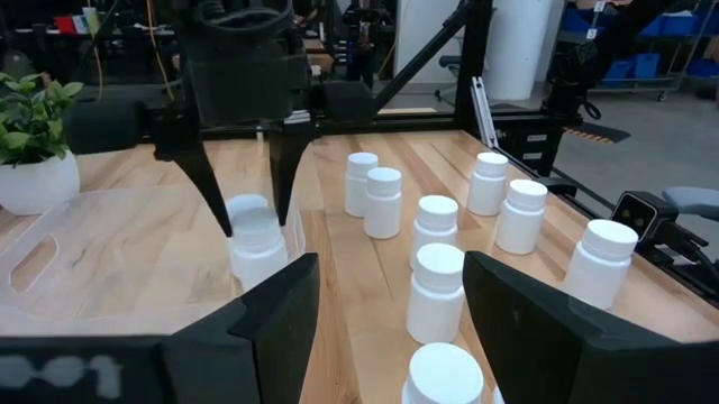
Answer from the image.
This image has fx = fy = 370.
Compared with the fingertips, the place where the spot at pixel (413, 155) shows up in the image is higher.
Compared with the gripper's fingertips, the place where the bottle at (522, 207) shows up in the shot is higher.
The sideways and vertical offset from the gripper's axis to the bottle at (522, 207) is 0.15 meters right and 0.07 meters down.
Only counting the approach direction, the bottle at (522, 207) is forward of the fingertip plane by 0.24 meters.
